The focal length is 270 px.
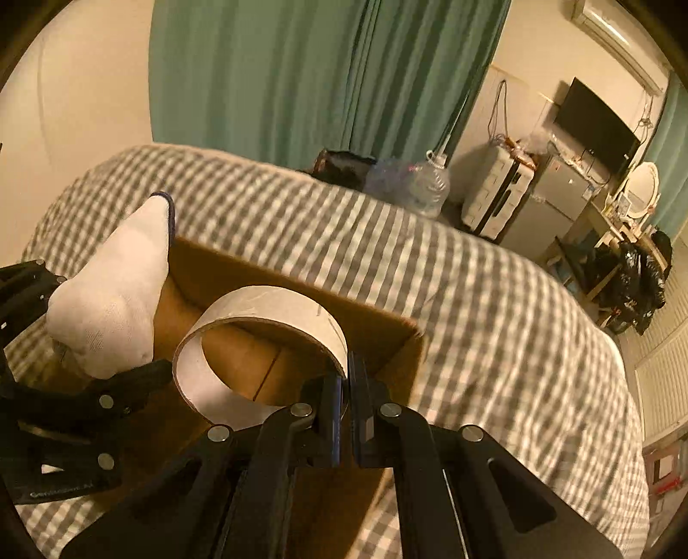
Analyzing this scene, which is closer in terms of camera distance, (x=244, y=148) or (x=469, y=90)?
(x=244, y=148)

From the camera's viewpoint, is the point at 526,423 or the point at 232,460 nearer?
the point at 232,460

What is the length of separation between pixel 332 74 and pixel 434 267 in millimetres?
1809

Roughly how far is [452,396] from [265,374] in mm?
167

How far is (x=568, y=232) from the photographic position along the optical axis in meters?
1.280

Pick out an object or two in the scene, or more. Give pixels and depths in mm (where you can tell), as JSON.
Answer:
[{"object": "white cardboard ring", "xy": [258, 340]}, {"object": "glove", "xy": [112, 297]}, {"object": "box", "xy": [400, 331], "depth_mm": 158}]

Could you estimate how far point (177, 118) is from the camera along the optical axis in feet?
1.994

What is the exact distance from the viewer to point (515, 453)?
159mm

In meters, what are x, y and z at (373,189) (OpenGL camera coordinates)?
(0.183, 0.642, -1.623)

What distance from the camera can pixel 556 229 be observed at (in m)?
1.310

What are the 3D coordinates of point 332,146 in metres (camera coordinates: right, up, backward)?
(-0.100, 1.137, -1.908)

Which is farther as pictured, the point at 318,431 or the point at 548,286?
the point at 548,286

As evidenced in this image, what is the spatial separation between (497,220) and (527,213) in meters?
0.221

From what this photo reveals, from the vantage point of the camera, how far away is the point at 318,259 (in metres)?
0.269

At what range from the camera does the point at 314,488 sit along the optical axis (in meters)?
0.172

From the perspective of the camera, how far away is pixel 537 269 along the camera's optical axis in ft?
0.810

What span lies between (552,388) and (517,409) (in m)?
0.048

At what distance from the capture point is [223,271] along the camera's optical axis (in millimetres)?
173
